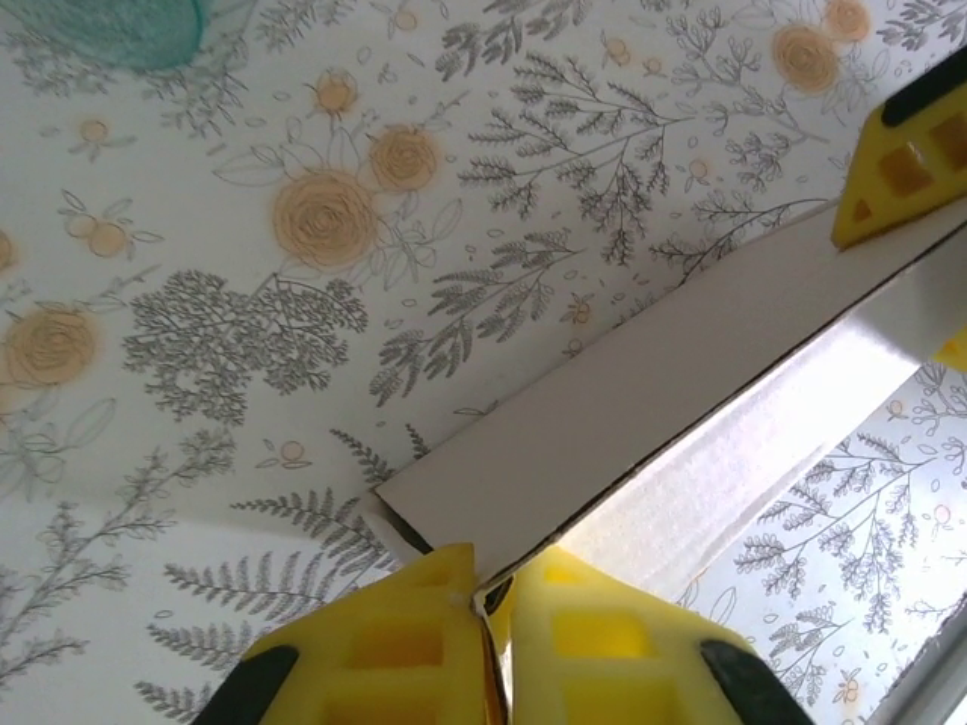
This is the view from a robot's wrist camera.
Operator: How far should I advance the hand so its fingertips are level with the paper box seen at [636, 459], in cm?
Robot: About 1.4 centimetres, forward only.
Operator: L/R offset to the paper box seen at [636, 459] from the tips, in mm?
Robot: Probably 23 millimetres to the right.
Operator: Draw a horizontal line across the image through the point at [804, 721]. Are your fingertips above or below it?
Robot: The fingertips appear above the point at [804, 721] in the image.
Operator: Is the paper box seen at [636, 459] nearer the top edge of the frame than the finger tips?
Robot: Yes.
